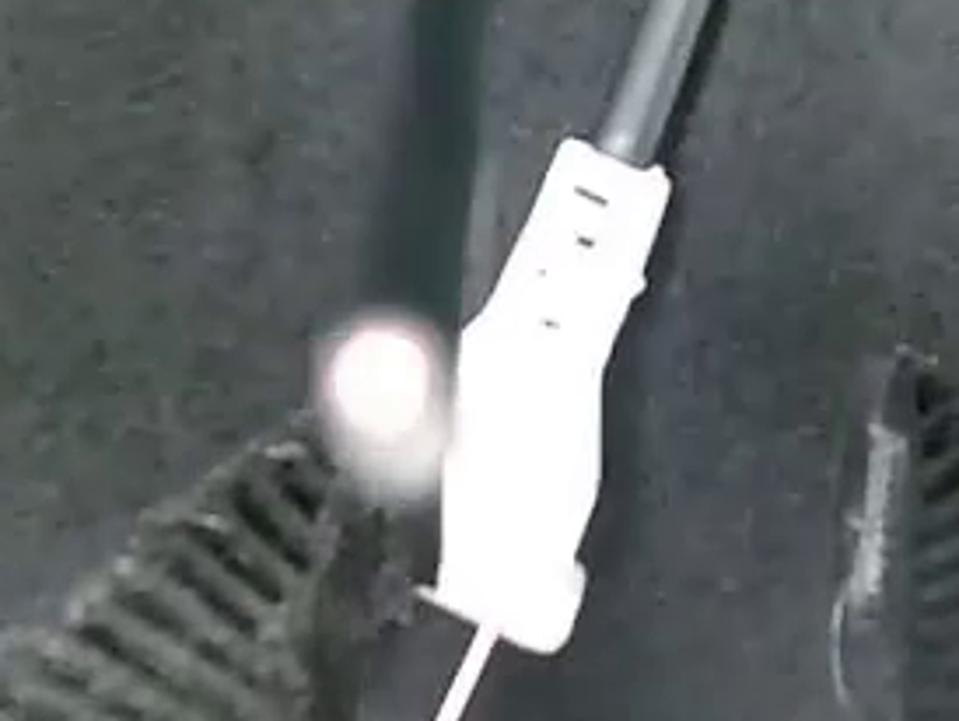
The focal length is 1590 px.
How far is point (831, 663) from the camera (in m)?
0.139
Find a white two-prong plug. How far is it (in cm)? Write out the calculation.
Position in the image: (523, 463)
Edge pixels: (454, 442), (601, 474)
Size in pixels = sqrt((601 - 454)**2 + (474 - 442)**2) = 150 px
Physical size ~ 1.3 cm
Depth = focal length * physical size / size in pixels = 1590 * 1.3 / 150 = 13.8 cm
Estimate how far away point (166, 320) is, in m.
0.138
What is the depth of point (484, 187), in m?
0.131
